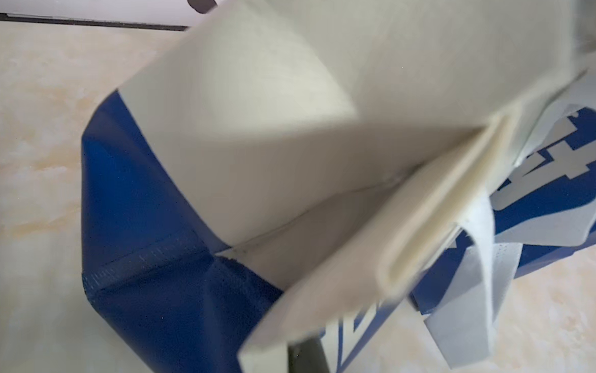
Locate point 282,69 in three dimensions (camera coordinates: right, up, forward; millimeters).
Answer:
(-3, 20, 59)

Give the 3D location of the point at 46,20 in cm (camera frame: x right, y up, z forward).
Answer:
(-28.1, 17.3, 34.5)

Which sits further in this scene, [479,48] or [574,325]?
[574,325]

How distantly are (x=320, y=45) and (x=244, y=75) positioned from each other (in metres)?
0.016

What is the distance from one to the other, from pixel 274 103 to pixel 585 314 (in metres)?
0.439

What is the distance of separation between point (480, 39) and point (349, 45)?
0.063ft

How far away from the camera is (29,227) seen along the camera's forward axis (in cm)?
23.3

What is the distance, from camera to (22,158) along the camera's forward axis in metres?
0.250

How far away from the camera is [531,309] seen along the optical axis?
13.85 inches

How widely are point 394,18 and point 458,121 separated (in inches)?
0.77

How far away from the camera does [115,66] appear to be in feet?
1.031

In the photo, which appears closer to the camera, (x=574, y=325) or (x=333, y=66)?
(x=333, y=66)

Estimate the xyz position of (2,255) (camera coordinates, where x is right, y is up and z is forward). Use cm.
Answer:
(-19.3, -4.1, 22.1)

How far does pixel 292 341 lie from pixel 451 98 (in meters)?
0.054

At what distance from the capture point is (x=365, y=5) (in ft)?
0.163

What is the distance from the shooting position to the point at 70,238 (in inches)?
9.42

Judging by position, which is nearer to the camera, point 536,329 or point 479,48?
point 479,48

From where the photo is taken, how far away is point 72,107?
0.281m

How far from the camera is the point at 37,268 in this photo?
0.738ft

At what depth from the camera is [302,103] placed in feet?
0.206

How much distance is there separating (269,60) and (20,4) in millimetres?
421
